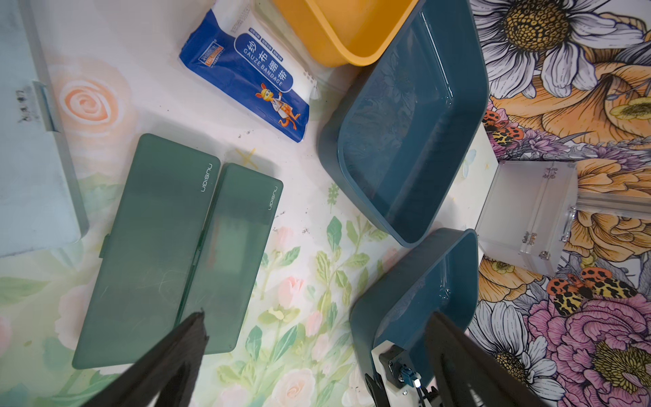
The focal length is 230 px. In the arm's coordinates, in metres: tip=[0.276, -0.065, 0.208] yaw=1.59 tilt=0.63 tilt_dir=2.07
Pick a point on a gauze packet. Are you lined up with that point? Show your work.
Gauze packet: pixel (247, 71)
Going straight down, the gripper lands at: (226, 220)
Error right in the image ≈ 0.030 m
Error up in the image ≈ 0.139 m
Image right, in the arm's axes = (cos(yaw), sin(yaw)) = (cos(1.59), sin(1.59)) = (-0.019, 1.000)
Image up, in the arm's axes = (-sin(yaw), cos(yaw)) = (-1.000, -0.019)
Move = error right × image right + error up × image up = 0.030 × (-0.019, 1.000) + 0.139 × (-1.000, -0.019) = (-0.140, 0.027) m
Target = tip + move = (0.276, -0.065) + (-0.140, 0.027) = (0.136, -0.038) m
Distance to move = √((-0.140)² + 0.027²) = 0.143 m
Lined up (within 0.02 m)? 0.143 ≥ 0.02, so no
